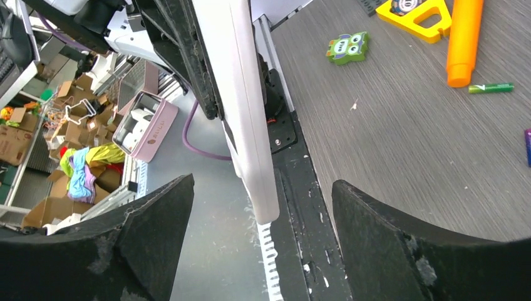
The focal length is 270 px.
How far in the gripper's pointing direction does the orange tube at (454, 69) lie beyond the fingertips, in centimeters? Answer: ~22.5 centimeters.
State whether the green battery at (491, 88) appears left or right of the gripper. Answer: Right.
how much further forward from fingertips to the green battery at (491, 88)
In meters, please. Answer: ~0.192 meters.
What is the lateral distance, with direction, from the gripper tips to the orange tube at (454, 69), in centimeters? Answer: 24.7 centimeters to the right.
